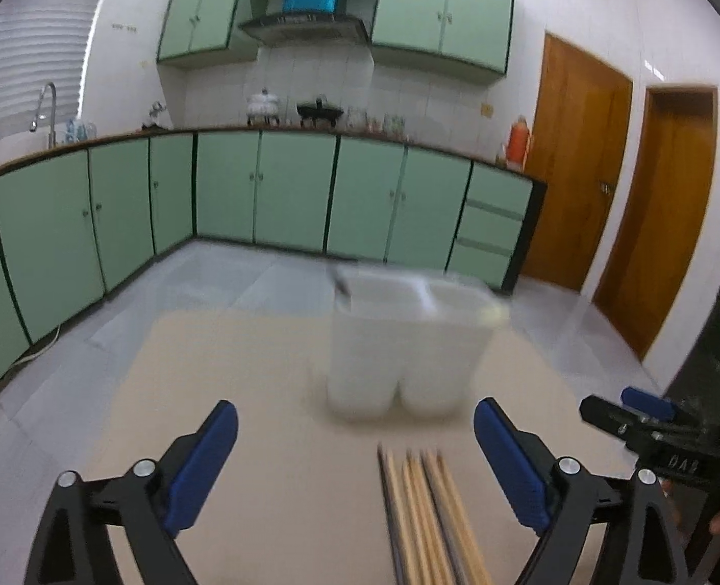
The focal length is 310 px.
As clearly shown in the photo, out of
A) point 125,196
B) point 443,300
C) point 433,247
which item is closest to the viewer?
point 443,300

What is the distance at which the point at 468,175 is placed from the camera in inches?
60.90

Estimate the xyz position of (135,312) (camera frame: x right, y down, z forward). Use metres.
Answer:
(-1.005, 0.073, 1.142)

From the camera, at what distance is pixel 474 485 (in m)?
0.227

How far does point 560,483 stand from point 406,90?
7.548 ft

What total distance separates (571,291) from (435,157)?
174.5cm

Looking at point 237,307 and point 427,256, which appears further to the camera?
point 427,256

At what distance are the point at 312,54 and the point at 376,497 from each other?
97.19 inches

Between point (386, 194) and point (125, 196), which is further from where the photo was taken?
point (386, 194)

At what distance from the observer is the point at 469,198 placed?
1.604 m

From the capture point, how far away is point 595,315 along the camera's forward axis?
1927mm

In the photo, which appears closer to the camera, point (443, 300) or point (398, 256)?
point (443, 300)

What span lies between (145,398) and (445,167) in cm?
166.3

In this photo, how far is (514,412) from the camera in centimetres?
31.3

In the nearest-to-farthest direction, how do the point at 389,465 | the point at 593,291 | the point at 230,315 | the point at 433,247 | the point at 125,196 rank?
the point at 389,465
the point at 230,315
the point at 125,196
the point at 433,247
the point at 593,291

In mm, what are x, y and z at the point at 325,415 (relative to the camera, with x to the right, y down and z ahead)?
(-33, 117, 282)

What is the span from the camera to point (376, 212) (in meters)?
1.722

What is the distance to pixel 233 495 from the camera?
189 millimetres

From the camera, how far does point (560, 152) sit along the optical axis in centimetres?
181.5

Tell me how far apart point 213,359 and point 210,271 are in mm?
1438

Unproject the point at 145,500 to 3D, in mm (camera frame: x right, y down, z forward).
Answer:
(-52, 49, 49)

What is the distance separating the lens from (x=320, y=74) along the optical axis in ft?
6.001

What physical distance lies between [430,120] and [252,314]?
6.664ft
